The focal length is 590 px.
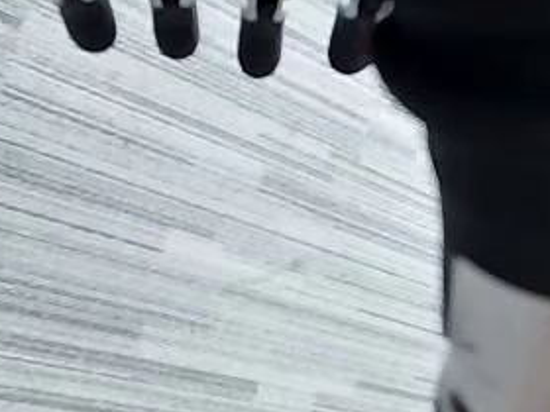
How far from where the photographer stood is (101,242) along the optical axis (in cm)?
64.5

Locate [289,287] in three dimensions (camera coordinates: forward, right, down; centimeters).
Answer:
(78.1, 1.7, 10.5)

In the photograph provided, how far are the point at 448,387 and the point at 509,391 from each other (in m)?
0.017

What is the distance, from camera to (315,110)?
809 mm

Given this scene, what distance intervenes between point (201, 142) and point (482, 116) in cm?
66.2

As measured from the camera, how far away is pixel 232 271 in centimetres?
73.6

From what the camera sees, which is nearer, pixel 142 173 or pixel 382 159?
pixel 142 173

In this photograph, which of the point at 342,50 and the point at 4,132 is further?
the point at 4,132

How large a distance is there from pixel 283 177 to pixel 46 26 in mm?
343

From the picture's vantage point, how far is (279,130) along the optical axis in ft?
2.550

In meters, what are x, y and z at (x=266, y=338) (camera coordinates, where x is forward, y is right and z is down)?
(0.760, -0.013, 0.167)

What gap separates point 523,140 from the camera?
0.211 feet

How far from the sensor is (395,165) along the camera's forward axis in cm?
88.7

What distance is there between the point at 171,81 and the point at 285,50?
0.176 metres

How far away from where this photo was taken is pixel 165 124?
2.258 ft

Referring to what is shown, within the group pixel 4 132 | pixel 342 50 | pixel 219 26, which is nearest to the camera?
pixel 342 50

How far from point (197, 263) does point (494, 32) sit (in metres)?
0.666

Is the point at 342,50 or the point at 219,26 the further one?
the point at 219,26

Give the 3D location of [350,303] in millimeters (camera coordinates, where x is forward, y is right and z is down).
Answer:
(836, 102, 133)

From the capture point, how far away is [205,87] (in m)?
0.718

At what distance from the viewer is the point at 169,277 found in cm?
69.0

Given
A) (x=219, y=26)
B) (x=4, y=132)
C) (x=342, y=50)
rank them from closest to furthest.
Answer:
(x=342, y=50)
(x=4, y=132)
(x=219, y=26)

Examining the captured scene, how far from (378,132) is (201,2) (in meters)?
0.321
